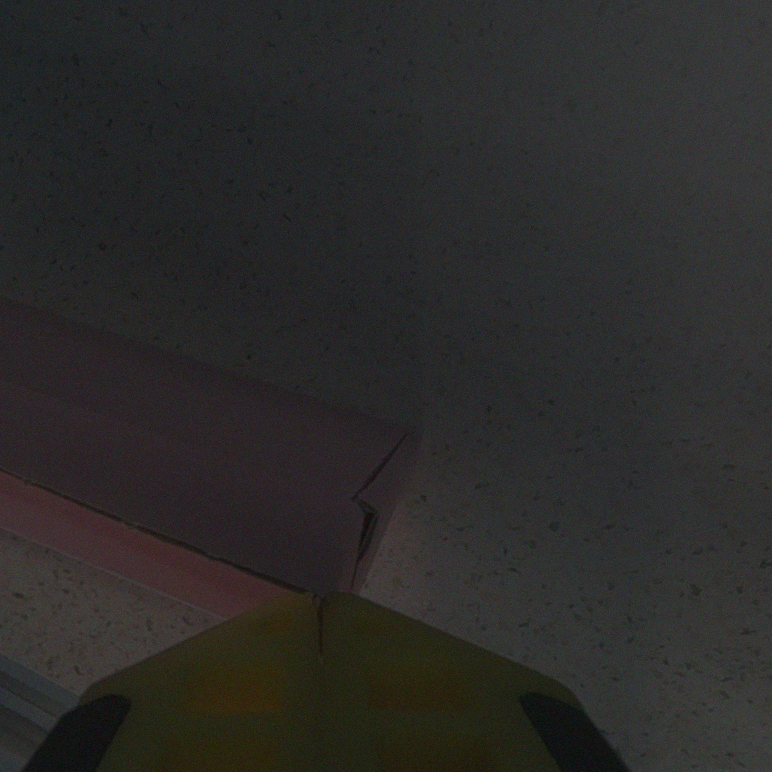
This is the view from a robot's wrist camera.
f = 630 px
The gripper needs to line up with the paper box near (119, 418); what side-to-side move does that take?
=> left 4.3 centimetres
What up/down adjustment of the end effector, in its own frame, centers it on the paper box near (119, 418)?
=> up 0.8 centimetres
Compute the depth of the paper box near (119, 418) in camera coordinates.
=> about 13.4 centimetres
